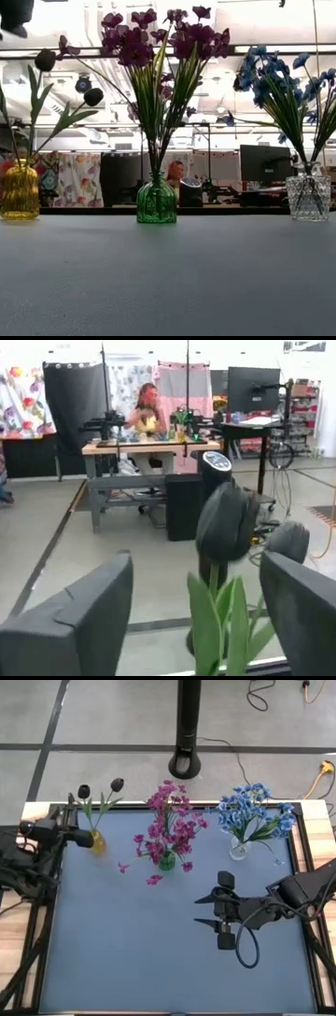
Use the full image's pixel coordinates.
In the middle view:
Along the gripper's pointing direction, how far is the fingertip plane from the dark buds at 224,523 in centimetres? 5.7cm
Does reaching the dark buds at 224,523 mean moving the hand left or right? right
